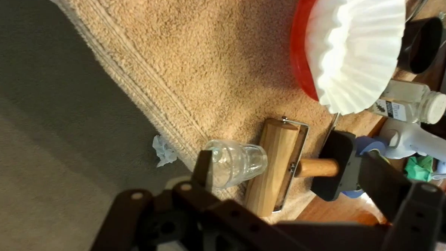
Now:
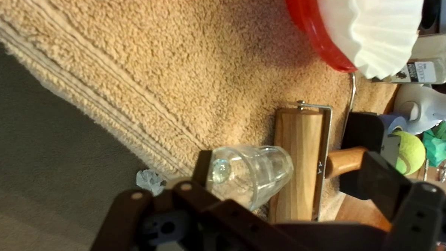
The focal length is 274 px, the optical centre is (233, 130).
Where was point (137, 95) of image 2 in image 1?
[167, 95]
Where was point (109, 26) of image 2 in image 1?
[157, 51]
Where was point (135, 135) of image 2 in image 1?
[161, 120]
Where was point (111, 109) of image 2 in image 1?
[149, 101]
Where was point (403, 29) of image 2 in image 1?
[378, 77]
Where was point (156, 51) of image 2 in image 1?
[184, 68]
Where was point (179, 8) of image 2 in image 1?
[206, 41]
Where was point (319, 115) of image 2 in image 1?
[295, 131]
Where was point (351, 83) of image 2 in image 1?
hidden
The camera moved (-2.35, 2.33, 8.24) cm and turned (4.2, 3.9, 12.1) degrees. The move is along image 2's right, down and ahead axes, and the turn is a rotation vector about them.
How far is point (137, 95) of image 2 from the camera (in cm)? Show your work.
Match in image 1: (167, 95)
Lens distortion: small
With the camera's turn undone = (167, 95) rotated by (-4.2, -3.9, -12.1) degrees = (144, 131)
Parallax in y = 131 - 95 = 36 px
Pixels from centre = 131 - 130 = 1 px
Depth = (focal length * move down - pixels from centre * move ahead) / parallax = (274 * 2.33 - 1 * 8.24) / 36 = (638.42 - 8.24) / 36 = 630.18 / 36 = 17.5 cm
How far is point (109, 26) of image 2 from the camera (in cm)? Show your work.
Match in image 1: (157, 51)
Lens distortion: small
With the camera's turn undone = (157, 51) rotated by (-4.2, -3.9, -12.1) degrees = (125, 90)
Parallax in y = 90 - 26 = 64 px
Pixels from centre = 90 - 130 = -40 px
Depth = (focal length * move down - pixels from centre * move ahead) / parallax = (274 * 2.33 - (-40) * 8.24) / 64 = (638.42 - (-329.6)) / 64 = 968.02 / 64 = 15.1 cm
